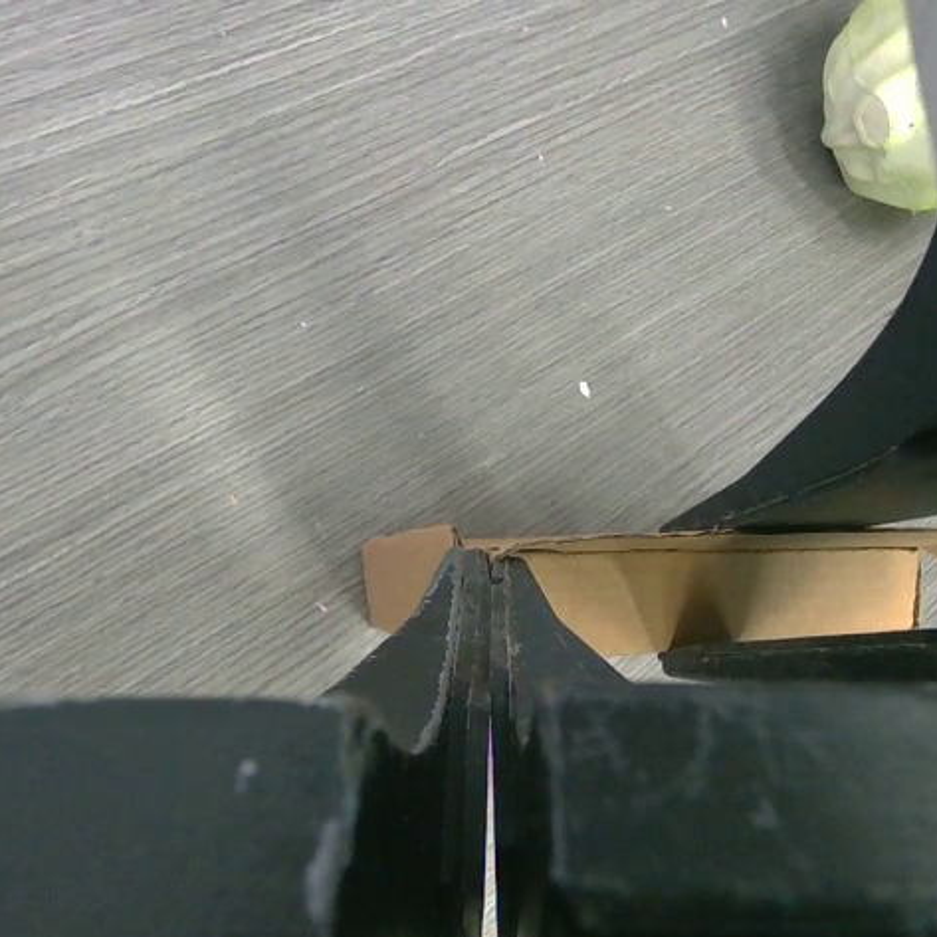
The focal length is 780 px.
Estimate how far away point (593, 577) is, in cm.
16.5
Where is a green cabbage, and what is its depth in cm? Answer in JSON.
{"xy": [874, 133], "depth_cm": 28.1}
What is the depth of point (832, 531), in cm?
18.4
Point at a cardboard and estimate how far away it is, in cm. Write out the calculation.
Location: (628, 593)
Endpoints: (680, 645), (681, 534)
Size in the image = sqrt((681 - 680)^2 + (645 - 534)^2) = 111 px
Physical size: about 2.6 cm
Depth = focal length * physical size / size in the image = 780 * 2.6 / 111 = 18.3 cm
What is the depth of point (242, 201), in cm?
23.4
